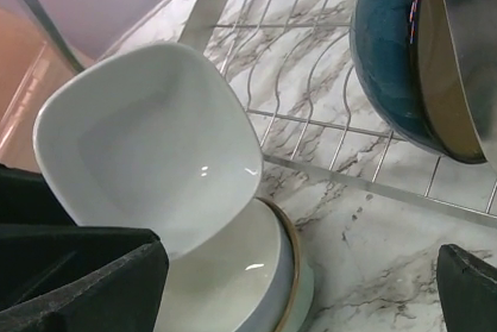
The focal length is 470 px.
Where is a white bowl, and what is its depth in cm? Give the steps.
Pixel: (144, 142)
Edges: (92, 67), (208, 237)
Span in the image = √((208 − 92)² + (237 − 67)²) = 206 px
Real span ≈ 10.0 cm
Distance = focal length × real span ÷ span in the image = 470 × 10.0 ÷ 206 = 22.8 cm
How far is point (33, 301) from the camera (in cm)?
10.0
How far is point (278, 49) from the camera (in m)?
0.484
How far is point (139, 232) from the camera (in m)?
0.221
